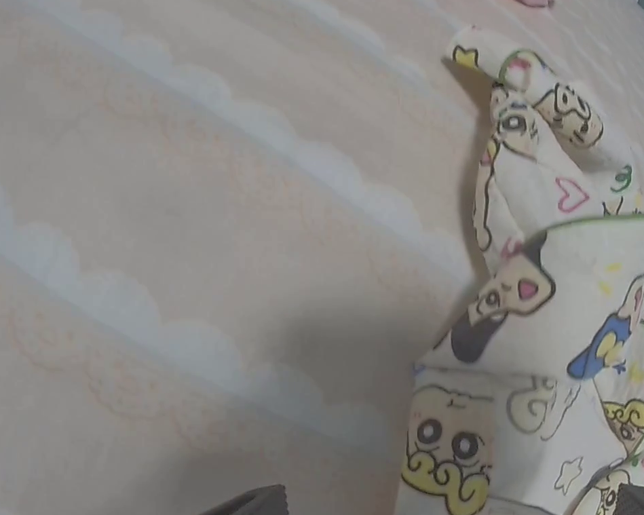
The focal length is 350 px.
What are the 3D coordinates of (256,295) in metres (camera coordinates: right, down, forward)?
(-0.021, 0.011, 0.113)

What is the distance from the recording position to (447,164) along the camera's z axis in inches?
5.97

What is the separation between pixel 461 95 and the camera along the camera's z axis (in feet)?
0.56

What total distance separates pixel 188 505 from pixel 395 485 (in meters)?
0.07

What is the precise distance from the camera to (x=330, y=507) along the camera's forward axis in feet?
0.31

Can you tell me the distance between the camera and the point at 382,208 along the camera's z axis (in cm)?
13.4

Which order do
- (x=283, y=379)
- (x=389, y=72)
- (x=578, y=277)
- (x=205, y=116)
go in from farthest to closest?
(x=389, y=72) → (x=205, y=116) → (x=283, y=379) → (x=578, y=277)

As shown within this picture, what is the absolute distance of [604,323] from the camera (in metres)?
0.08

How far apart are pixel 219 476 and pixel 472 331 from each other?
85 millimetres

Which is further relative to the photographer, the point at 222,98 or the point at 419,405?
the point at 222,98

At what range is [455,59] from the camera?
0.17 meters

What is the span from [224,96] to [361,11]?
94 millimetres

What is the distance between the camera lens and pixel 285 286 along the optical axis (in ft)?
0.38

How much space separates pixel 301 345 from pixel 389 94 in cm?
11.6

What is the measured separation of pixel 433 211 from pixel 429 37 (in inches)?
4.46

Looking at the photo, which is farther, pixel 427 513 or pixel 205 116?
pixel 205 116

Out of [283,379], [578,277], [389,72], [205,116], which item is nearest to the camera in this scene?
[578,277]

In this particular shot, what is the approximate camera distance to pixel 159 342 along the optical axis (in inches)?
3.99

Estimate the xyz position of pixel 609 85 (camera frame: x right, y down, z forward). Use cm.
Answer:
(26.8, -19.2, 26.3)

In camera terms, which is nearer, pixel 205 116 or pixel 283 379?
pixel 283 379

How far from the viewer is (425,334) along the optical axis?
0.399 ft

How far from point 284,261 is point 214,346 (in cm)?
3.4

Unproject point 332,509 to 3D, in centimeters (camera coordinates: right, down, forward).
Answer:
(-0.2, 7.7, 9.4)
